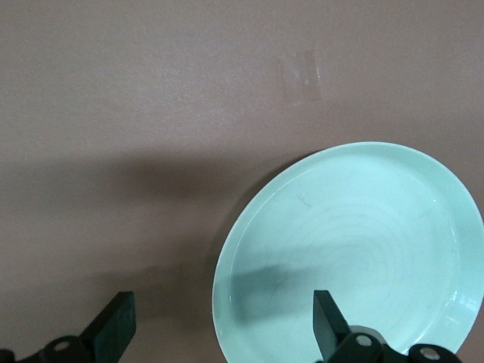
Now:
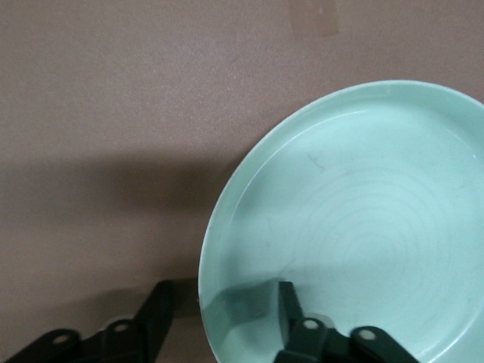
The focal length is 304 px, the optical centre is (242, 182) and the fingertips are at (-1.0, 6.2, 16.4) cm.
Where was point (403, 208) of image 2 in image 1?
[374, 235]
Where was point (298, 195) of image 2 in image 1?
[289, 227]
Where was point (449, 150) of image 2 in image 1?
[410, 188]
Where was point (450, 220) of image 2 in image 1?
[412, 244]
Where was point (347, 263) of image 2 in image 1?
[329, 279]
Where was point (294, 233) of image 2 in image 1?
[286, 257]
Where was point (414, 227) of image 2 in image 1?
[383, 250]
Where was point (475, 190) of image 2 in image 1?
[432, 219]
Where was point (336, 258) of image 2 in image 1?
[320, 276]
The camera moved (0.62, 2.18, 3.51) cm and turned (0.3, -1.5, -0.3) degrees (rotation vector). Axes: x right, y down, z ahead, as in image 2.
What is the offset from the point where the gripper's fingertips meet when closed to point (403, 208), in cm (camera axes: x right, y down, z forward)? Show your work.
In image 1: (374, 235)
Lens distortion: small
Without the rotation = (374, 235) rotated by (-0.3, 1.5, 0.3) degrees = (383, 238)
Disparity in y = 238 - 208 = 30 px
Pixels from centre = 238 - 182 = 56 px
Depth = (focal length * move down - pixels from centre * move ahead) / disparity = (304 * 2.18 - 56 * 3.51) / 30 = (662.72 - 196.56) / 30 = 466.16 / 30 = 15.5 cm
Right of the camera = (x - centre x) * depth / focal length = (403 - 242) * 15.5 / 304 = 8.2 cm
Down from the camera = (y - centre y) * depth / focal length = (208 - 182) * 15.5 / 304 = 1.3 cm
From the fingertips = (right, down, depth) - fingertips = (8.2, 1.3, 15.5) - (-1.0, 6.2, 16.4) = (9.2, -4.9, -0.9) cm
Between the fingers? no
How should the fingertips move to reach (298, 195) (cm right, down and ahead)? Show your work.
In image 1: (289, 227)
Lens distortion: small
Without the rotation = (289, 227) rotated by (-0.3, 1.5, 0.3) degrees = (297, 229)
Disparity in y = 229 - 195 = 34 px
Pixels from centre = 229 - 182 = 47 px
Depth = (focal length * move down - pixels from centre * move ahead) / disparity = (304 * 2.18 - 47 * 3.51) / 34 = (662.72 - 164.97) / 34 = 497.75 / 34 = 14.6 cm
Right of the camera = (x - centre x) * depth / focal length = (298 - 242) * 14.6 / 304 = 2.7 cm
Down from the camera = (y - centre y) * depth / focal length = (195 - 182) * 14.6 / 304 = 0.6 cm
From the fingertips = (right, down, depth) - fingertips = (2.7, 0.6, 14.6) - (-1.0, 6.2, 16.4) = (3.7, -5.6, -1.8) cm
Between the fingers? no
